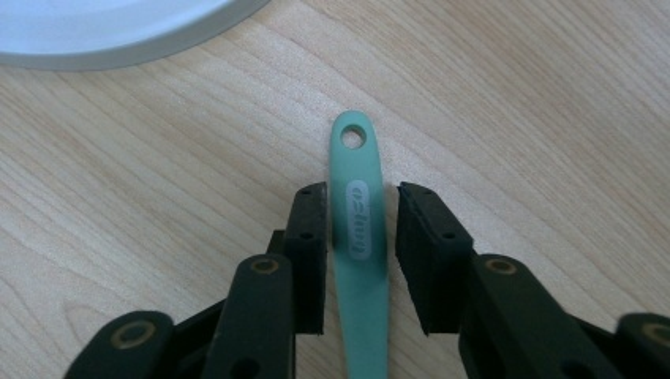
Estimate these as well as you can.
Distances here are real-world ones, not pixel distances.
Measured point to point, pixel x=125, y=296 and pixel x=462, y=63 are 136 mm apart.
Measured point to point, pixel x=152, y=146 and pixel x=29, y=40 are 45 mm apart.
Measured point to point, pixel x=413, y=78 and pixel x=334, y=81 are 27 mm apart.
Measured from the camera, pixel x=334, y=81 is 115 mm away.
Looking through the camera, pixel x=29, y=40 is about 103 mm away.
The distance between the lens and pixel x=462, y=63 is 115 mm.
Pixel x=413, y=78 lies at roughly 115 mm from the camera.
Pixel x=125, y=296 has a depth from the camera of 113 mm.
